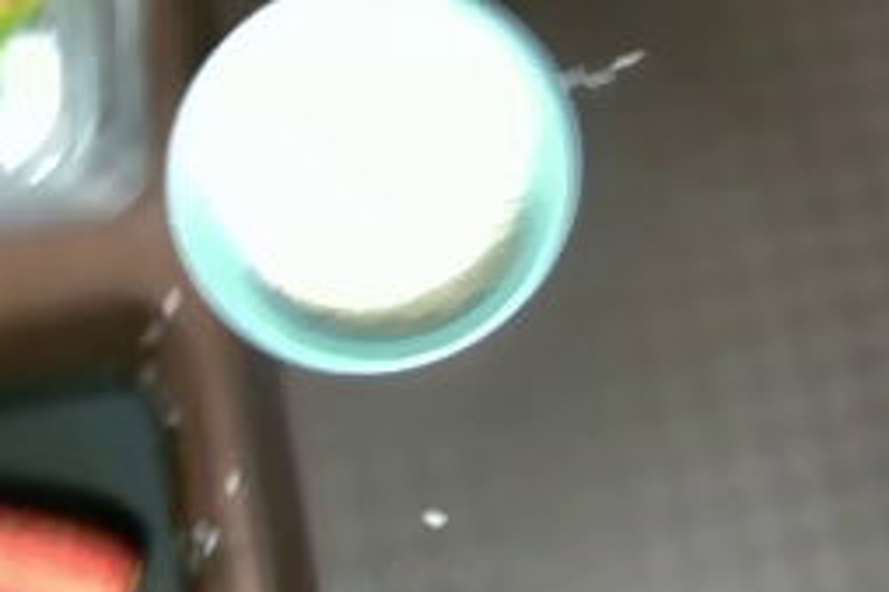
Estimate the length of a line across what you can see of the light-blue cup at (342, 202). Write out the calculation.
Actual span: about 12.7 cm
Opposite edges: (225, 320), (520, 25)
Span in pixels = sqrt((520 - 225)^2 + (320 - 25)^2) = 417 px
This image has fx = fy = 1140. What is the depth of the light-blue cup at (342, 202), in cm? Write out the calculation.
Distance from the camera = focal length * actual span / span in pixels = 1140 * 12.7 / 417 = 34.7 cm
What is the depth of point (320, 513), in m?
0.365
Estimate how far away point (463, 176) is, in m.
0.375
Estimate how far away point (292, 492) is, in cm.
36.6
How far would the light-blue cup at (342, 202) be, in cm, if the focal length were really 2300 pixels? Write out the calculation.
Distance from the camera = focal length * actual span / span in pixels = 2300 * 12.7 / 417 = 70.0 cm
